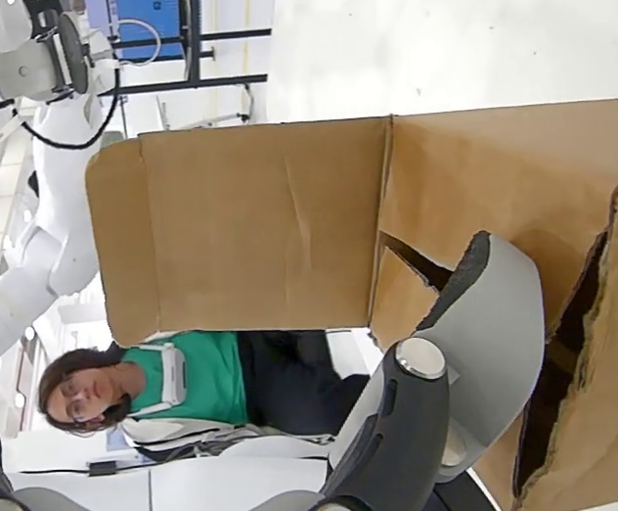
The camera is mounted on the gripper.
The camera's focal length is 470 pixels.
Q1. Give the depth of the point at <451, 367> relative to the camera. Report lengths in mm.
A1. 87

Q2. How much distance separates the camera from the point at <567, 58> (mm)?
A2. 190

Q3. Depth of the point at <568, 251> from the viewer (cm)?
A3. 9.9

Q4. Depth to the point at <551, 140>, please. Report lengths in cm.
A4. 11.6

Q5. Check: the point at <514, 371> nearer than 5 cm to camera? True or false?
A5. False

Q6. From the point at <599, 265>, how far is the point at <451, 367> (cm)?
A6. 3.3

